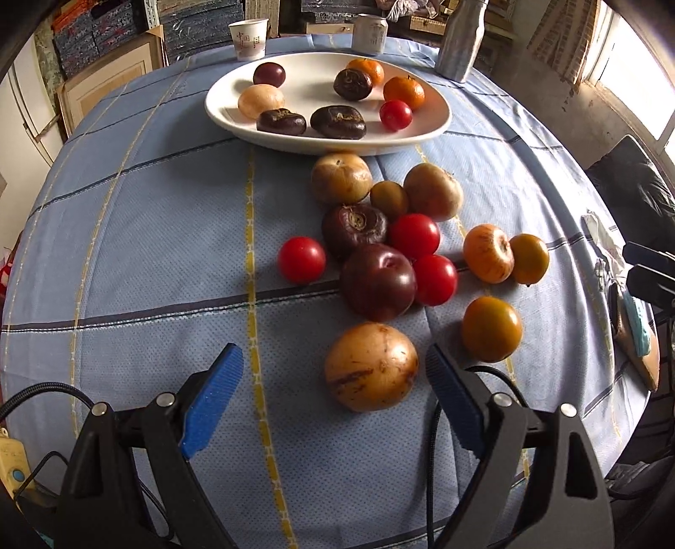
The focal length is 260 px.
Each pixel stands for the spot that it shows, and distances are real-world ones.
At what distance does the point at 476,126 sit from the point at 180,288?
380 millimetres

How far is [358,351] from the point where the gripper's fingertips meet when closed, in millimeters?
25

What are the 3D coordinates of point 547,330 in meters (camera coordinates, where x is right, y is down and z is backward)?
(0.169, 0.040, -0.150)

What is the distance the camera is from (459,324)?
0.149 meters

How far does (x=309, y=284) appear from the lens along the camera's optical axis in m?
0.153

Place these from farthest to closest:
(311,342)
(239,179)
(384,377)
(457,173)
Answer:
(457,173) > (239,179) > (311,342) > (384,377)

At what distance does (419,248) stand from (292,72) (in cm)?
29.9

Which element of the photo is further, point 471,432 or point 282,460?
point 282,460

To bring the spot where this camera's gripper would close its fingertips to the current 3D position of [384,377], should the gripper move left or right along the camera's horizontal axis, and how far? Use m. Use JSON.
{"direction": "right", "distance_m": 0.022}

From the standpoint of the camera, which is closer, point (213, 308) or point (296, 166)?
point (213, 308)

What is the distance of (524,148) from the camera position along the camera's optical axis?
249 millimetres

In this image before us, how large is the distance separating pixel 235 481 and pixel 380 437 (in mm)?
84

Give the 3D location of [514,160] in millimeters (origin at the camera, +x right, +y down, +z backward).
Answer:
(227, -149, -243)

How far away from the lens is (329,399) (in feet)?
0.415

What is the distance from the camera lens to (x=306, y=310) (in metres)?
0.147

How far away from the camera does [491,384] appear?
133 millimetres

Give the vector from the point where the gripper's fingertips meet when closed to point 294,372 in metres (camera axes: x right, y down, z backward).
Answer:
(-0.021, 0.016, -0.001)

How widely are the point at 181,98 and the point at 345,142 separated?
1.002ft

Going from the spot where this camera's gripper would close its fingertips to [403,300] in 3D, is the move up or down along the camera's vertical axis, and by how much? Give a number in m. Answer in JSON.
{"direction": "up", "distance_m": 0.024}

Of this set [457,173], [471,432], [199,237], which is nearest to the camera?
[471,432]

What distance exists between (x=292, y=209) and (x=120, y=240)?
0.483 feet

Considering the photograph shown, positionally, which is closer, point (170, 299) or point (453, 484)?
point (453, 484)

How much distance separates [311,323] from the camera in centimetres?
14.4

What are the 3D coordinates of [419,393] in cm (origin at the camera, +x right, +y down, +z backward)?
(4.8, 6.4, -13.0)

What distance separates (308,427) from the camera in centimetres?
11.9

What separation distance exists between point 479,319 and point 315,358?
94 millimetres

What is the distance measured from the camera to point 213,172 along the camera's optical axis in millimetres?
189
